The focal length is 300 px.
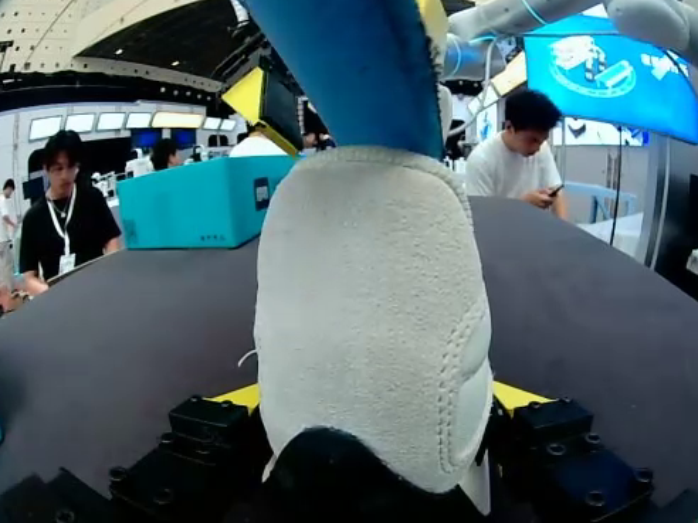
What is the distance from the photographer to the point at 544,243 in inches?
16.07

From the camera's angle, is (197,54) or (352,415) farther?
(197,54)

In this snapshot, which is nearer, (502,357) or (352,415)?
(352,415)

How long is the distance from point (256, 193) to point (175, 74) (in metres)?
7.580

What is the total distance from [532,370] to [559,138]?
4.499 m

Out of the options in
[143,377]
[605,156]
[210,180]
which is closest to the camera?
[143,377]

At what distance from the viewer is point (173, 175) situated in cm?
41.7

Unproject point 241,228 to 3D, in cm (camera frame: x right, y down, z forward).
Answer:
(-17.0, -5.2, 45.4)

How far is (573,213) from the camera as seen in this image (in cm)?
267.8

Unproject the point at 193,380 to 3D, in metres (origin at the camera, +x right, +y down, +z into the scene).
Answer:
(-0.102, 0.075, 0.164)

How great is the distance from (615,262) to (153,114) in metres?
7.639

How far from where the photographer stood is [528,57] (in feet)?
3.693

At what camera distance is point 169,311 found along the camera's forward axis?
254mm

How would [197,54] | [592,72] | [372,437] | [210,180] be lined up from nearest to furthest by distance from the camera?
[372,437], [210,180], [592,72], [197,54]

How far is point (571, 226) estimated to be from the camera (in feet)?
1.713

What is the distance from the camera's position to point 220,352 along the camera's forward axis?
195mm

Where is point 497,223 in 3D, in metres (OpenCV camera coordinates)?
(0.295, -0.079, 0.546)

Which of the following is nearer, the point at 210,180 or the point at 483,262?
the point at 483,262

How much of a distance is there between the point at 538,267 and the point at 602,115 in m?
1.435

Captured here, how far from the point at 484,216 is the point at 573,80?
1265 millimetres

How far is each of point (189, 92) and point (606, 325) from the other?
8.196 m

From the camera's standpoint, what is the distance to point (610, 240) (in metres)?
1.309

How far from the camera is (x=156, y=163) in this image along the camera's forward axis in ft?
5.214
